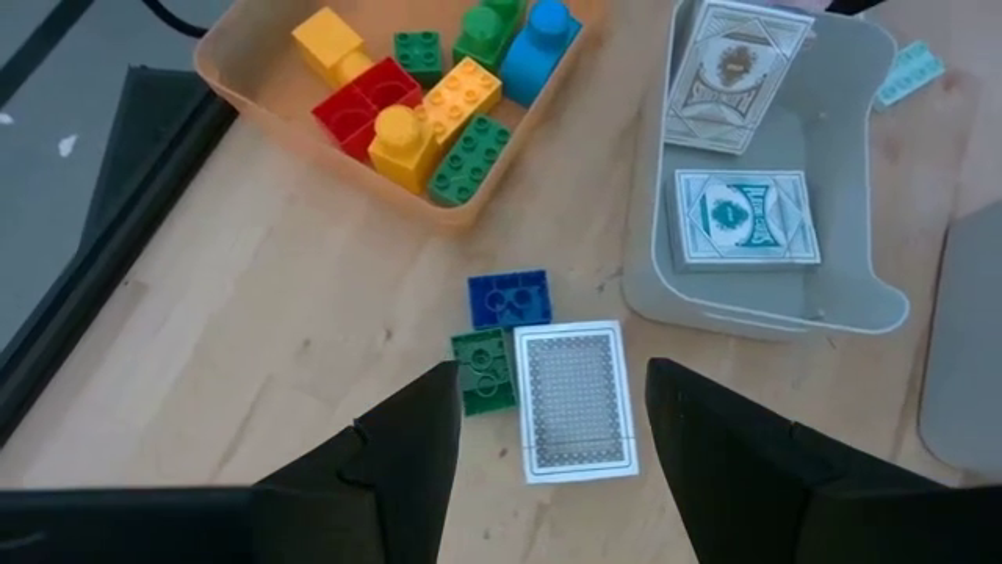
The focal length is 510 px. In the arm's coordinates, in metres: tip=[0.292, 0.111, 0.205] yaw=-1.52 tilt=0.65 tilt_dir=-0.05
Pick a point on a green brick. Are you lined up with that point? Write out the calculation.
Green brick: pixel (482, 373)
Going straight down, the gripper lands at: (495, 420)
Gap right in the image: about -0.009 m
Gap up in the image: about 0.025 m
Image right, in the arm's axes = (cos(yaw), sin(yaw)) = (cos(-1.52), sin(-1.52)) = (0.051, -0.999)
Image up, in the arm's axes = (-sin(yaw), cos(yaw)) = (0.999, 0.051)
Move = gap right * image right + gap up * image up = -0.009 * (0.051, -0.999) + 0.025 * (0.999, 0.051) = (0.025, 0.010) m
Goal = tip + move = (0.292, 0.111) + (0.025, 0.010) = (0.317, 0.121) m
Distance to move = sqrt(0.025^2 + 0.010^2) = 0.027 m
Lined up (within 0.02 m)? 0.027 >= 0.02, so no
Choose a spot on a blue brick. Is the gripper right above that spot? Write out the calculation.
Blue brick: pixel (509, 298)
Going straight down, the gripper lands at: (495, 420)
Gap right in the image: about 0.007 m
Gap up in the image: about 0.072 m
Image right, in the arm's axes = (cos(yaw), sin(yaw)) = (cos(-1.52), sin(-1.52)) = (0.051, -0.999)
Image up, in the arm's axes = (-sin(yaw), cos(yaw)) = (0.999, 0.051)
Move = gap right * image right + gap up * image up = 0.007 * (0.051, -0.999) + 0.072 * (0.999, 0.051) = (0.072, -0.003) m
Goal = tip + move = (0.292, 0.111) + (0.072, -0.003) = (0.364, 0.108) m
Distance to move = sqrt(0.072^2 + (-0.003)^2) = 0.072 m
Lined up (within 0.02 m)? 0.072 >= 0.02, so no
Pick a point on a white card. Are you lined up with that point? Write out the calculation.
White card: pixel (578, 397)
Going straight down, the gripper lands at: (495, 420)
Gap right in the image: about 0.048 m
Gap up in the image: about 0.013 m
Image right, in the arm's axes = (cos(yaw), sin(yaw)) = (cos(-1.52), sin(-1.52)) = (0.051, -0.999)
Image up, in the arm's axes = (-sin(yaw), cos(yaw)) = (0.999, 0.051)
Move = gap right * image right + gap up * image up = 0.048 * (0.051, -0.999) + 0.013 * (0.999, 0.051) = (0.015, -0.047) m
Goal = tip + move = (0.292, 0.111) + (0.015, -0.047) = (0.307, 0.064) m
Distance to move = sqrt(0.015^2 + (-0.047)^2) = 0.049 m
Lined up (within 0.02 m)? 0.049 >= 0.02, so no
